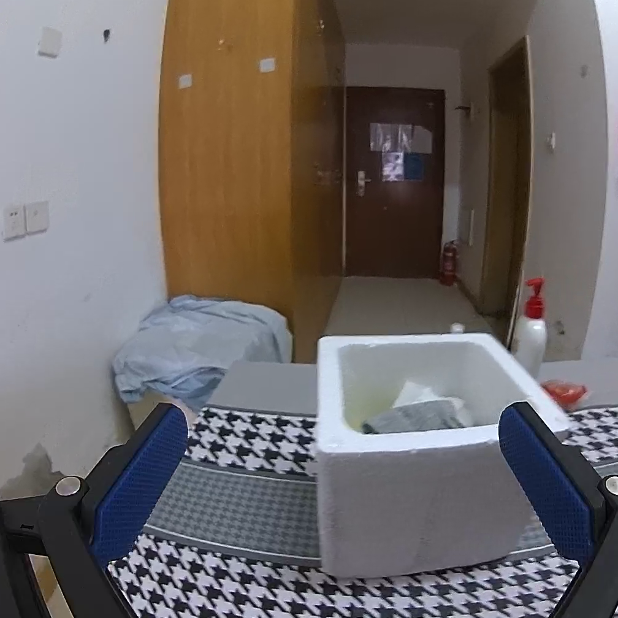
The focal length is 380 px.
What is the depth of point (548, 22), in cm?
138.9
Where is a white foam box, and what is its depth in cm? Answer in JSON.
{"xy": [405, 503], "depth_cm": 22.4}
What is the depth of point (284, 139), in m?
1.352
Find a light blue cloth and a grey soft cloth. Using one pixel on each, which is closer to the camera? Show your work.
Light blue cloth: at (184, 348), depth ≈ 121.9 cm
Grey soft cloth: at (436, 414), depth ≈ 33.1 cm
Comparison: 33.1 < 121.9
Closer: grey soft cloth
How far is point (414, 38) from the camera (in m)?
3.160
